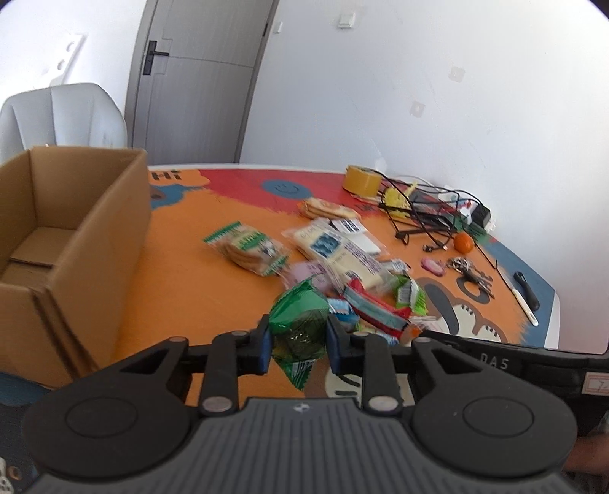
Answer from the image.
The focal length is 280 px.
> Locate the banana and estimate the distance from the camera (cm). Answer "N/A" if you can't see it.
N/A
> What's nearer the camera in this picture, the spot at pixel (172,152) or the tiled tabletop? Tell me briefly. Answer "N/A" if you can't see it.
N/A
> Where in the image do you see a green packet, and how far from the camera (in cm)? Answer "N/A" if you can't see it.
(300,327), 13 centimetres
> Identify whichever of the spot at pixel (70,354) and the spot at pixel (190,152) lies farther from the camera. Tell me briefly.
The more distant is the spot at pixel (190,152).
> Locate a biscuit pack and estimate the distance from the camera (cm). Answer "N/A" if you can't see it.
(247,251), 28 centimetres
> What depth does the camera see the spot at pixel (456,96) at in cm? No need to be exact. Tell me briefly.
It's roughly 70 centimetres from the lens.
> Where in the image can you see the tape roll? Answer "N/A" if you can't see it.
(361,179)
